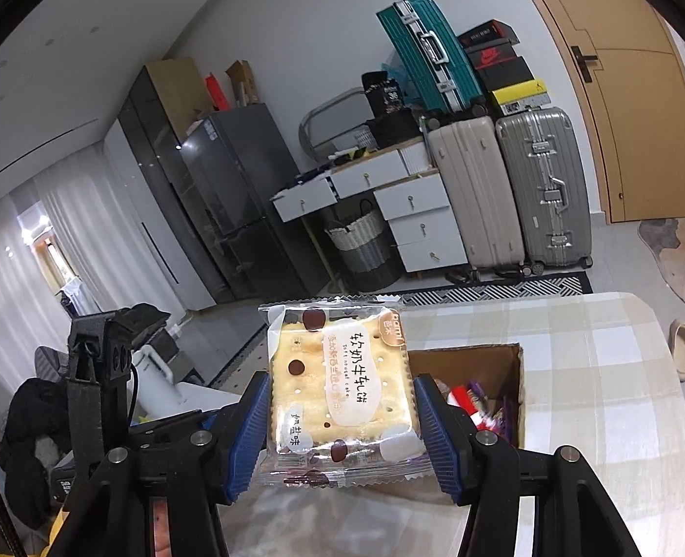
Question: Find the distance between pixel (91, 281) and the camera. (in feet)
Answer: 7.3 ft, roughly.

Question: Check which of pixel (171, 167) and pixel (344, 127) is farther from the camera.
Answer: I think pixel (171, 167).

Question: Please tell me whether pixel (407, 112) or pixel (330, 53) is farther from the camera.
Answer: Pixel (330, 53) is the farther one.

